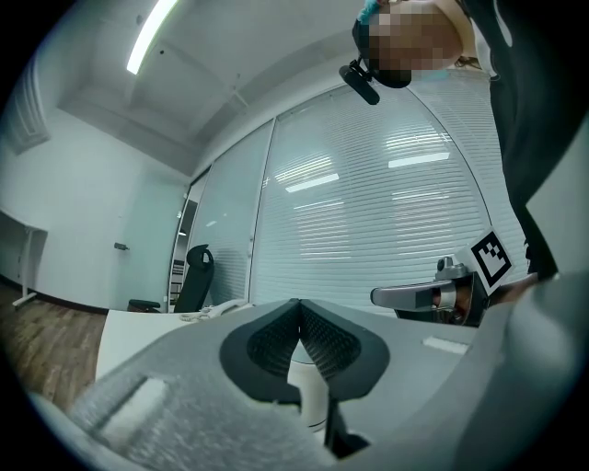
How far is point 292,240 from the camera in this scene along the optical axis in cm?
65.8

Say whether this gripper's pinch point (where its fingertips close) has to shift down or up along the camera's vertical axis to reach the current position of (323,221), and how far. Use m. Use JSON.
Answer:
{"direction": "up", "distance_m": 0.101}

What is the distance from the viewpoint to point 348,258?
51.2 centimetres

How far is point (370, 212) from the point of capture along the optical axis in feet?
1.68

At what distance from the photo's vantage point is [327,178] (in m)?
0.65

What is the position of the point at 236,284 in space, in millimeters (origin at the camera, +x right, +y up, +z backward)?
(-376, -322, -776)

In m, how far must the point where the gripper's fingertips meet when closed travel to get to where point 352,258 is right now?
0.44

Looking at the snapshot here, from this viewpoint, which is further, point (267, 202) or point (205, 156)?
point (205, 156)

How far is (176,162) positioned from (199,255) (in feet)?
7.41

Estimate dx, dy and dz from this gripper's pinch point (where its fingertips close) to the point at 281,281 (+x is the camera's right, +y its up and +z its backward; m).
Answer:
(-0.087, -0.183, -0.521)

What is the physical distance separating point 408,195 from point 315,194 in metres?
0.41

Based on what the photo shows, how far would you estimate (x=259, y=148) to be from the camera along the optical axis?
104.4 cm

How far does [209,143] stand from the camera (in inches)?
83.66

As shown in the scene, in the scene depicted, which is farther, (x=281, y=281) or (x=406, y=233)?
(x=281, y=281)

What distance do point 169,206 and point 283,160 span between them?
212.1 centimetres

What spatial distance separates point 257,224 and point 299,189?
0.31 metres

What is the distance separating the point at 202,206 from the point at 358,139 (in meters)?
1.57

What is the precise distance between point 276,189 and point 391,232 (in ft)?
2.10

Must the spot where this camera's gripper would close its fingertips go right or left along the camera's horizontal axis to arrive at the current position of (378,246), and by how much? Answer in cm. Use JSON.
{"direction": "right", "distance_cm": 28.8}

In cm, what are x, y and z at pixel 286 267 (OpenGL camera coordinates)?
(-5.2, -16.5, -63.7)

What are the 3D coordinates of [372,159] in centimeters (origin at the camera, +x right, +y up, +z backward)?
(34.3, 33.6, -55.6)

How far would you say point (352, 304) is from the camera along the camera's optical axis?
45.8 cm

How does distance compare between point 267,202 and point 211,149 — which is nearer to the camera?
point 267,202

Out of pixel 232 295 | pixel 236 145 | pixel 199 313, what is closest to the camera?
pixel 199 313

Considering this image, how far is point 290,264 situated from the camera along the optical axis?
2.067 ft

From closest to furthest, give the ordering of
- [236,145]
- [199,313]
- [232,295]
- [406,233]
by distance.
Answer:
[406,233]
[199,313]
[232,295]
[236,145]

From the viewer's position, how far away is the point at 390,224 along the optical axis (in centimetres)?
46.2
